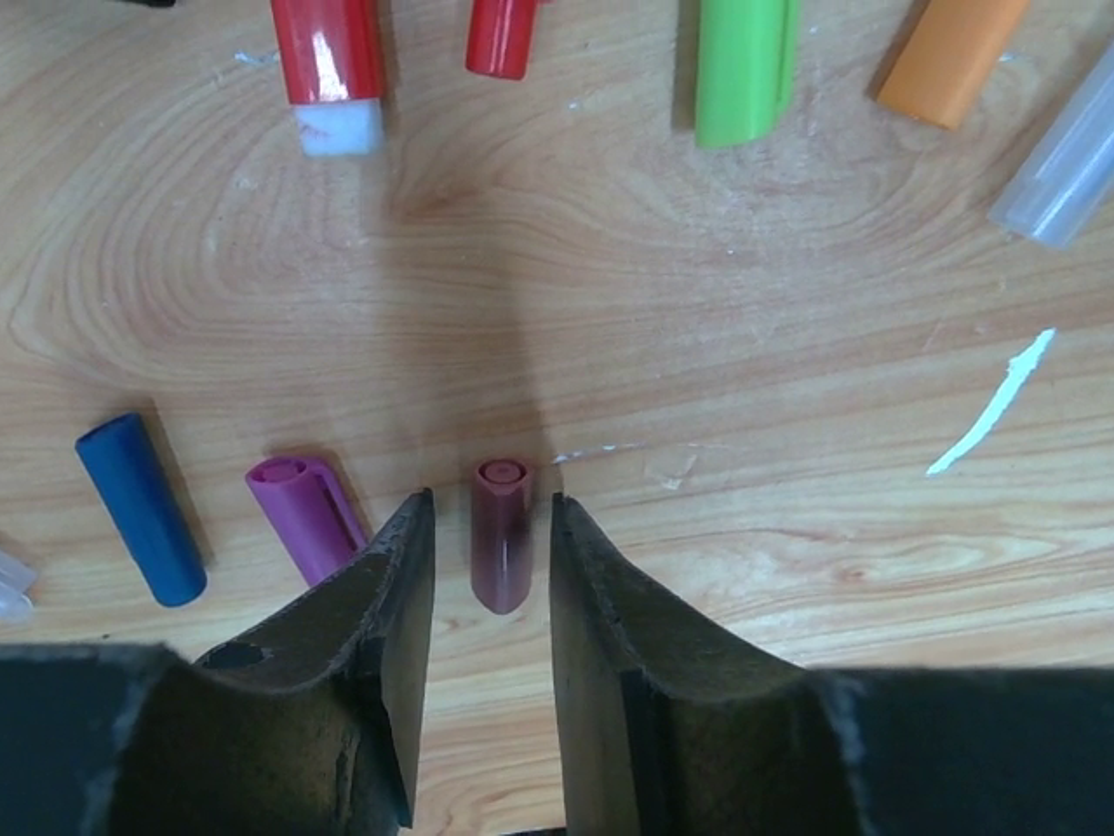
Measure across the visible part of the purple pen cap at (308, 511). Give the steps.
Real size: about 1.4 cm
Edges: (277, 530), (342, 491)
Size in pixels = sqrt((342 - 277)^2 + (530 - 491)^2) = 76 px
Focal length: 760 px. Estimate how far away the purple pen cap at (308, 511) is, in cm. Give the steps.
Distance from the camera = focal length * real size / size in pixels = 760 * 1.4 / 76 = 14.0 cm
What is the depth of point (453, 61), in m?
0.11
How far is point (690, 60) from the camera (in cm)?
11.3
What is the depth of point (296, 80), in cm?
10.4
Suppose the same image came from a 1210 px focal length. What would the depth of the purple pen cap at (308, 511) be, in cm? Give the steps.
Distance from the camera = focal length * real size / size in pixels = 1210 * 1.4 / 76 = 22.3 cm
